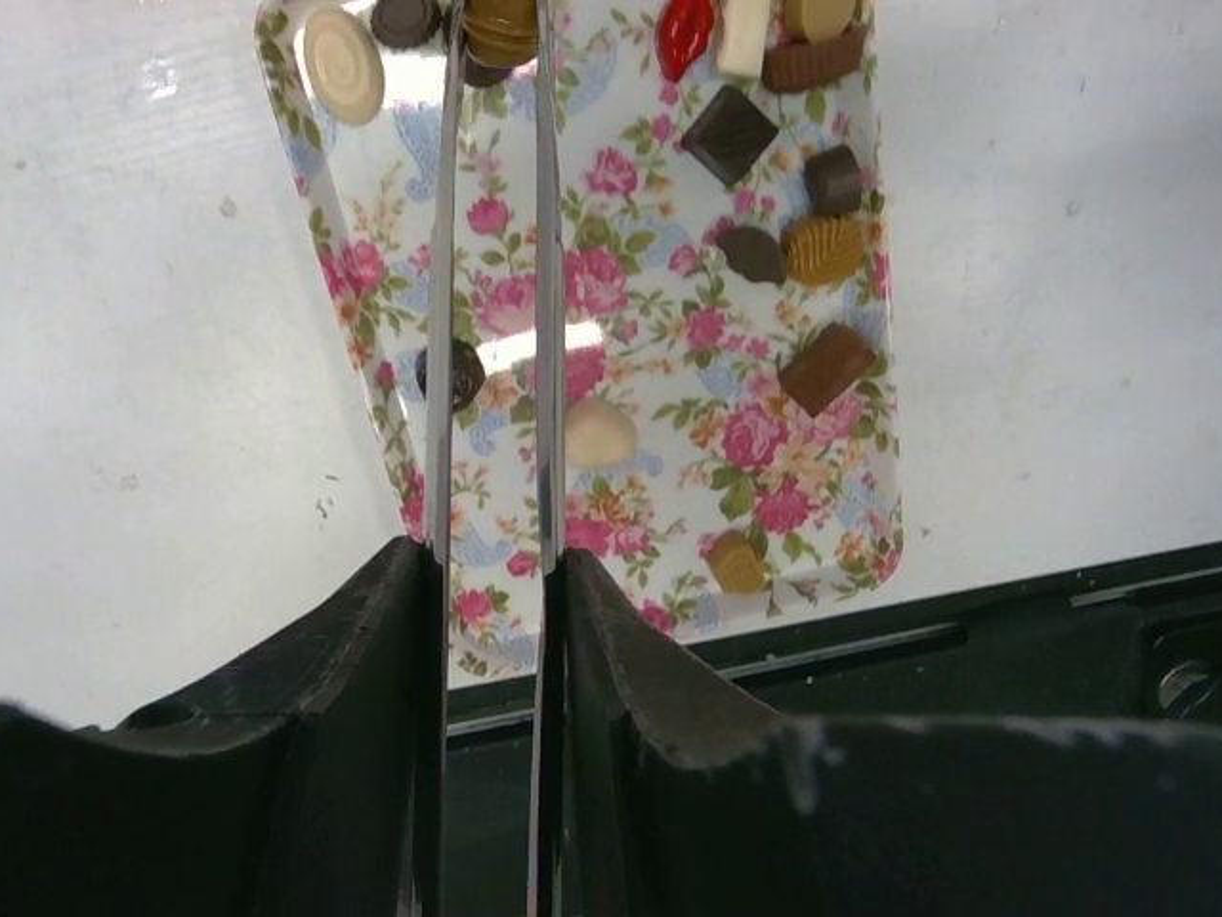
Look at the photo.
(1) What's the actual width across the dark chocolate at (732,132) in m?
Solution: about 0.03 m
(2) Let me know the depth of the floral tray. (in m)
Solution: about 0.34 m
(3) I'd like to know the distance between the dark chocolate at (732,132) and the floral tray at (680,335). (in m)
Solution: about 0.08 m
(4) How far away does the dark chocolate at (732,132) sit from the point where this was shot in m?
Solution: about 0.30 m
